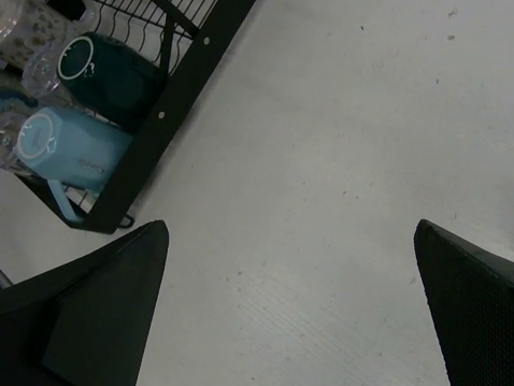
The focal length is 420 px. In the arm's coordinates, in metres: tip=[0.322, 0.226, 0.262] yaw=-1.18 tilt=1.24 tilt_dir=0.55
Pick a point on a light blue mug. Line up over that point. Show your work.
Light blue mug: pixel (70, 147)
Going straight down, the gripper lands at: (407, 277)
Error right in the picture ≈ -0.284 m
Error up in the picture ≈ 0.118 m
Picture right, in the arm's axes = (cos(yaw), sin(yaw)) = (cos(-1.18), sin(-1.18)) = (0.381, -0.925)
Picture up, in the arm's axes = (-sin(yaw), cos(yaw)) = (0.925, 0.381)
Move = error right × picture right + error up × picture up = -0.284 × (0.381, -0.925) + 0.118 × (0.925, 0.381) = (0.001, 0.308) m
New position = tip + move = (0.322, 0.226) + (0.001, 0.308) = (0.323, 0.534) m
Length of the move = √(0.001² + 0.308²) = 0.308 m
Already lined up (within 0.02 m)? 0.308 ≥ 0.02, so no
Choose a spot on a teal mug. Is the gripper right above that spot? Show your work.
Teal mug: pixel (103, 72)
Going straight down, the gripper lands at: (407, 277)
Error right in the picture ≈ -0.248 m
Error up in the picture ≈ 0.186 m
Picture right, in the arm's axes = (cos(yaw), sin(yaw)) = (cos(-1.18), sin(-1.18)) = (0.381, -0.925)
Picture up, in the arm's axes = (-sin(yaw), cos(yaw)) = (0.925, 0.381)
Move = error right × picture right + error up × picture up = -0.248 × (0.381, -0.925) + 0.186 × (0.925, 0.381) = (0.078, 0.300) m
New position = tip + move = (0.322, 0.226) + (0.078, 0.300) = (0.400, 0.526) m
Length of the move = √(0.078² + 0.300²) = 0.310 m
Lined up (within 0.02 m)? 0.310 ≥ 0.02, so no
